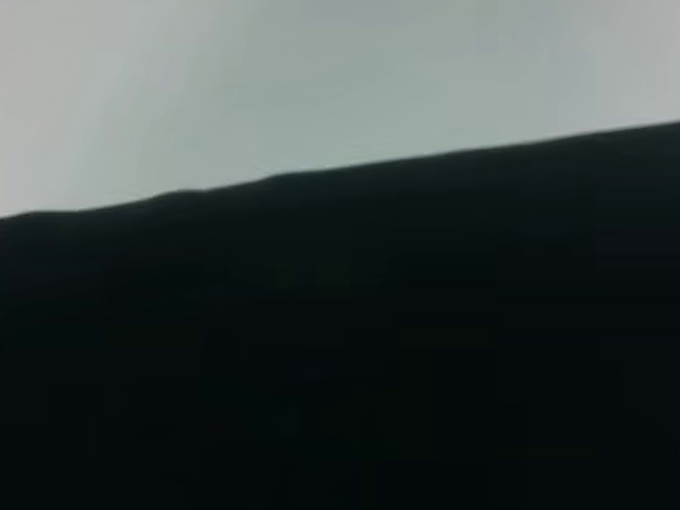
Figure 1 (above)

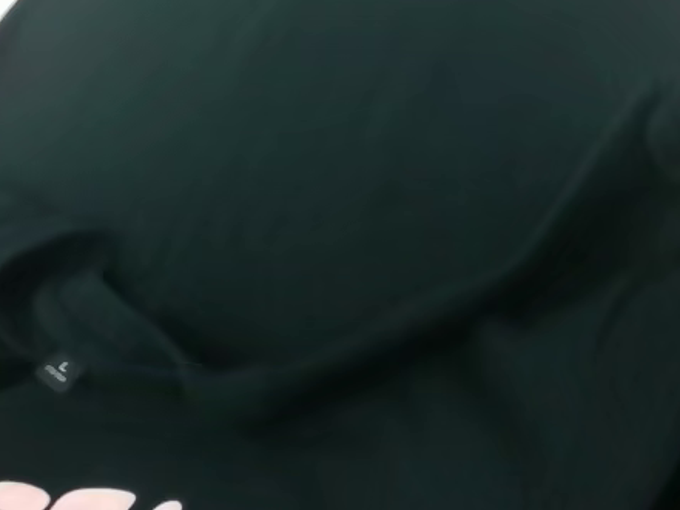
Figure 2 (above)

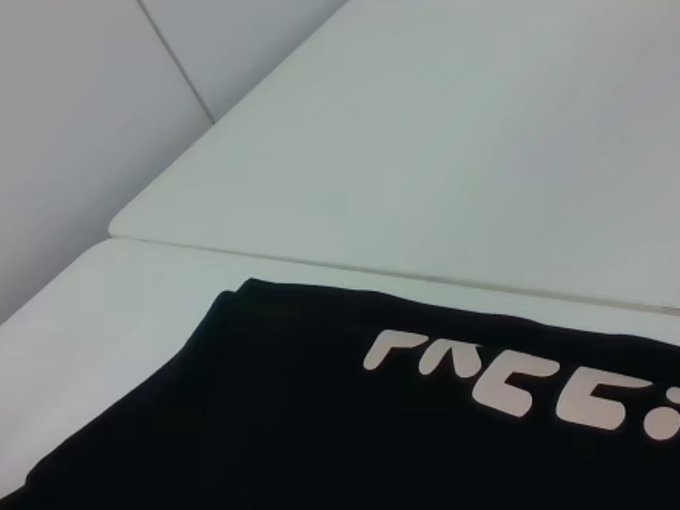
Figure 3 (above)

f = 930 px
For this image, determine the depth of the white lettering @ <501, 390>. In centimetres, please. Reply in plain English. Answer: About 43.2 cm from the camera.
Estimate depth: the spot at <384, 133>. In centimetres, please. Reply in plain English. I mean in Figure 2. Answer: About 36.2 cm from the camera.
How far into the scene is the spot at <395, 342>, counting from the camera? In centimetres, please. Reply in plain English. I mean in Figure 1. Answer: I'd estimate 36.2 cm.
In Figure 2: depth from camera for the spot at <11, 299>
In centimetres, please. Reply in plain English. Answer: About 39.9 cm.
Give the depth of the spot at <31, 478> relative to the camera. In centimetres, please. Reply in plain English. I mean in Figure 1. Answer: It's 37.1 cm away.
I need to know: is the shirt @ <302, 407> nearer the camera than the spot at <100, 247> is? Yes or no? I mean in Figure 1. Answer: yes
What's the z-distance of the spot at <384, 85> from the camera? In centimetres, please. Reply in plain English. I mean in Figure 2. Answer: Somewhere near 37.6 cm.
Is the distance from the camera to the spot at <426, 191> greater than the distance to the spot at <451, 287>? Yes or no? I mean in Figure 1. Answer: yes
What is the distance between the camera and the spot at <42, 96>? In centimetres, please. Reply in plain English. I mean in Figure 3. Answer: About 81.1 cm from the camera.
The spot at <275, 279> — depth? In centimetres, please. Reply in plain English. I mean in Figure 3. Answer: It's 60.9 cm away.
